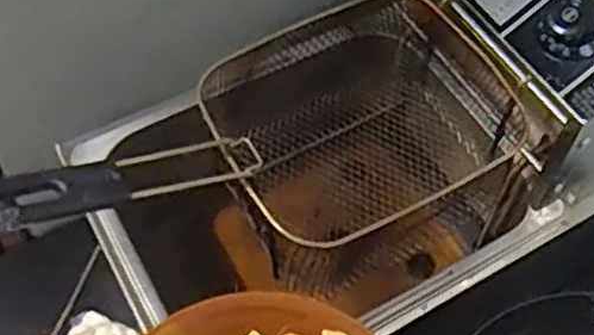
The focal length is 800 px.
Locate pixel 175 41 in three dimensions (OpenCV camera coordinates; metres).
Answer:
(-0.118, -0.123, 0.785)

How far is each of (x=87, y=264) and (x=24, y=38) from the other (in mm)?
222

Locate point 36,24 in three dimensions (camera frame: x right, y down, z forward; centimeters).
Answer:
(-22.7, -12.5, 71.0)

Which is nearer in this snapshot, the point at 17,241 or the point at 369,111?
the point at 369,111

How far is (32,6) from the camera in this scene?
27.42 inches

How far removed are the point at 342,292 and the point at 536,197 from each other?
164mm

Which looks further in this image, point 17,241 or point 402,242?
point 17,241

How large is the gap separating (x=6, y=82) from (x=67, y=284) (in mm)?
197

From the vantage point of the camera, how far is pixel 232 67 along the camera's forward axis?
625mm

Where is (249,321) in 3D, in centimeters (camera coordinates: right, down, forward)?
(-2.8, 9.1, 48.5)

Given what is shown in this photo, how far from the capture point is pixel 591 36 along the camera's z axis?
585 mm

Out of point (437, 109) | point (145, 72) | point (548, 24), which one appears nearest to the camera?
point (548, 24)

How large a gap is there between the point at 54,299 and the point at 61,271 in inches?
1.12

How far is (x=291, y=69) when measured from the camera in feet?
2.39

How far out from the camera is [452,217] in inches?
26.03

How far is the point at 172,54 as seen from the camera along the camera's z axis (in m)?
0.79

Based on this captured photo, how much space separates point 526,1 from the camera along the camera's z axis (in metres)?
0.62

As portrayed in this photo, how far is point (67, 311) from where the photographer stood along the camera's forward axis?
30.27 inches

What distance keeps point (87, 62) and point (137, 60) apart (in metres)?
0.05

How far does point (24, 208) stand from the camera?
46.7 centimetres

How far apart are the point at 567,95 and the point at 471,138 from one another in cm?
10.5

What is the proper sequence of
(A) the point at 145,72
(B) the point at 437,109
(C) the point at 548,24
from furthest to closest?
(A) the point at 145,72
(B) the point at 437,109
(C) the point at 548,24

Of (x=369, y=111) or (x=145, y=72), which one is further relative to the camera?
(x=145, y=72)
